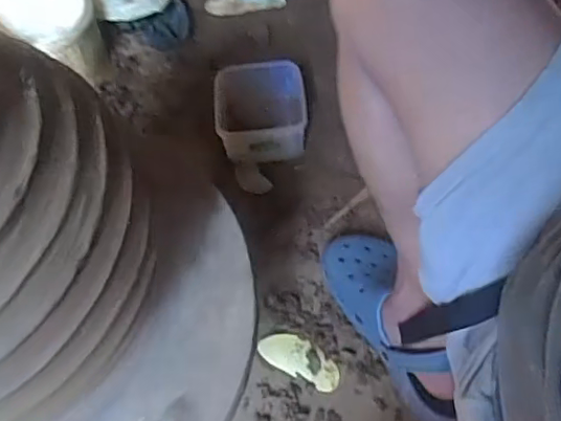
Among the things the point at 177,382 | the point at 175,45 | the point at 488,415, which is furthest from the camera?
the point at 175,45

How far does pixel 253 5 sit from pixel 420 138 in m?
0.671

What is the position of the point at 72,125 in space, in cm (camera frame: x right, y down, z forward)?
(-11.7, -4.8, 33.1)

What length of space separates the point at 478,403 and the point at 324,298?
38.1 cm

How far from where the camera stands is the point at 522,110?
44.4 cm

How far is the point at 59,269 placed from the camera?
32.3cm

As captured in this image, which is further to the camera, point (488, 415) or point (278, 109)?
point (278, 109)

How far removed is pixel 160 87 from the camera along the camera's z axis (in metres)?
0.969

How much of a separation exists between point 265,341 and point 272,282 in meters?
0.083

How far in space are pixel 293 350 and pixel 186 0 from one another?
2.082ft

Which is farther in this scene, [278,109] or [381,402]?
[278,109]

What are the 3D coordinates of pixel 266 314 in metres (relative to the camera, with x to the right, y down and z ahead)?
(-0.019, 0.139, 0.794)

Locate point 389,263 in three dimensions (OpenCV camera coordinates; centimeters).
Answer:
(14.3, 6.9, 77.4)

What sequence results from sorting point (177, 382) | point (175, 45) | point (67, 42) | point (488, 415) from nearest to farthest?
point (488, 415) → point (177, 382) → point (67, 42) → point (175, 45)

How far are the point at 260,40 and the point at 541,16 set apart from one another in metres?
0.658

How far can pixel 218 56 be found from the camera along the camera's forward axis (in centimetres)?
102.9

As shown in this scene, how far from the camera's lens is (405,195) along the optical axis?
1.725 ft

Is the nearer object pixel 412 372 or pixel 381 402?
pixel 412 372

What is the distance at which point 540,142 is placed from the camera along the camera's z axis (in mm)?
452

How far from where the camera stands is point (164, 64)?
1.006 meters

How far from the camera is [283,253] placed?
83.8 cm

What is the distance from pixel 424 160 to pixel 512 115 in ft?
0.259

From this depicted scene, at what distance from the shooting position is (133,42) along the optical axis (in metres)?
1.009
